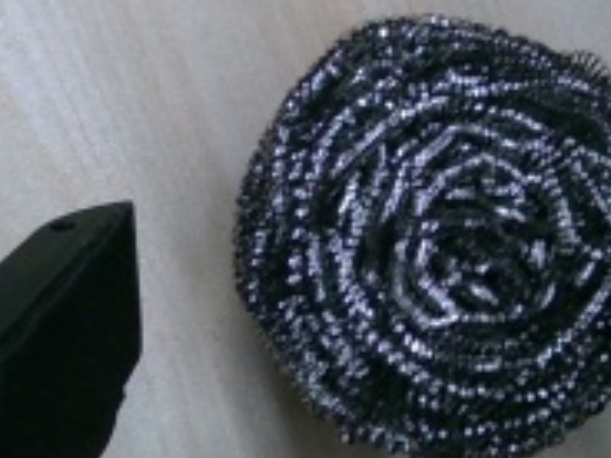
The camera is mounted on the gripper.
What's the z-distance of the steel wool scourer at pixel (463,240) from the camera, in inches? The steel wool scourer at pixel (463,240) sits about 3 in away.
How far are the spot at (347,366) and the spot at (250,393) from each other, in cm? ~4 cm
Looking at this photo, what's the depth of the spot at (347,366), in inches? It's roughly 4 in from the lens.
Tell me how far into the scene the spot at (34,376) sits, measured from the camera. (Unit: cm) Depth: 7 cm.
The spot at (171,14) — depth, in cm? Around 13 cm.
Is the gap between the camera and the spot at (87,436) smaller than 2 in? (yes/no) No
